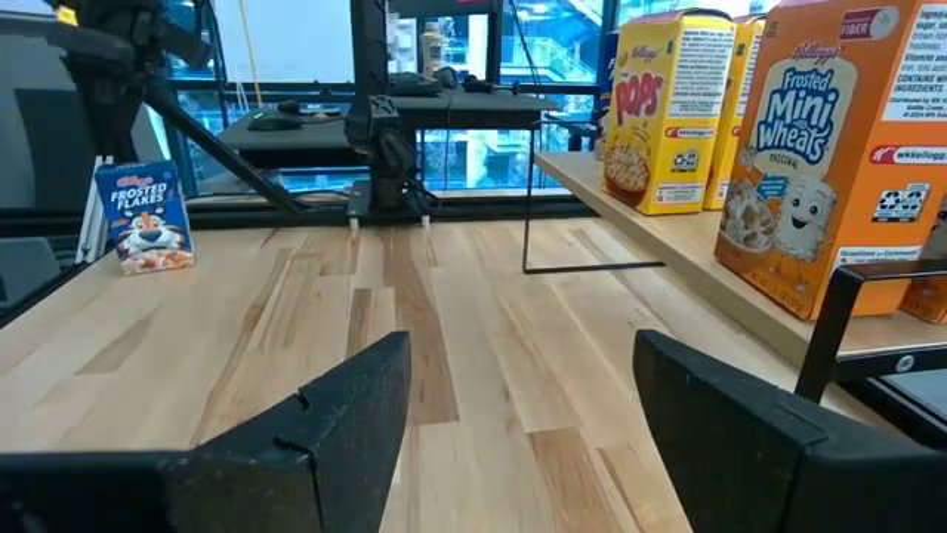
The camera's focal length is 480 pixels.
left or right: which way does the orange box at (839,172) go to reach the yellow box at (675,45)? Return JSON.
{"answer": "left"}

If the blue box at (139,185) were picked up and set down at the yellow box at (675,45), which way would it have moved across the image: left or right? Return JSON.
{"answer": "right"}

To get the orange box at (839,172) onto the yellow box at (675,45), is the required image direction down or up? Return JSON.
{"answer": "up"}

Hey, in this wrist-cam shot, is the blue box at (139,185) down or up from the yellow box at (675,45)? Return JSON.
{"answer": "down"}

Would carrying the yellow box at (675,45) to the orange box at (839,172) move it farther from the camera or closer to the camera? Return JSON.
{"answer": "closer"}

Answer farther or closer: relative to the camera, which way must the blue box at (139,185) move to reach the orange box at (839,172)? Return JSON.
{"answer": "closer"}

